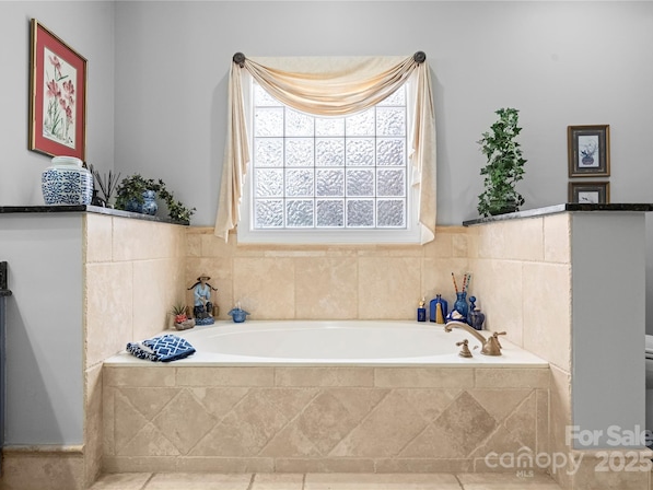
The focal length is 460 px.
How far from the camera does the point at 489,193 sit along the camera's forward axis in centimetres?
282

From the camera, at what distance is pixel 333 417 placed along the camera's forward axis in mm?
1906

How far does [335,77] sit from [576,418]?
231 cm

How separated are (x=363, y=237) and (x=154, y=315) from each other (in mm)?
1368

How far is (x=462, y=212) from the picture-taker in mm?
3014

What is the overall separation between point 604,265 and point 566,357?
1.27ft

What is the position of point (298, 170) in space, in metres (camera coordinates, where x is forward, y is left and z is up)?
(3.11, 0.19, 0.51)

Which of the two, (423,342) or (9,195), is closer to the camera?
(9,195)

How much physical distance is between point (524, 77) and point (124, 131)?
268 cm

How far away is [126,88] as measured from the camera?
305 centimetres

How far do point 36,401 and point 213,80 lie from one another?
2153 millimetres

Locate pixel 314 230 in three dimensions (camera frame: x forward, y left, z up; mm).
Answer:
(3049, 80, 99)

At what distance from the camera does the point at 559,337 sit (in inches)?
72.6

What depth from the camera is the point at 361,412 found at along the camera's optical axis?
1.90 metres

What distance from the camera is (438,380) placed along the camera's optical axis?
190cm

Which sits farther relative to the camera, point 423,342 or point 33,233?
point 423,342

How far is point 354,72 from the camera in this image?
9.73 ft

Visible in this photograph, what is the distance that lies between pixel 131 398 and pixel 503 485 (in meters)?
1.57

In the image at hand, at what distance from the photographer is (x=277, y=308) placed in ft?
9.84

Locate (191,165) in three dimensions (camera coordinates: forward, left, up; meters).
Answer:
(3.05, 0.90, 0.53)
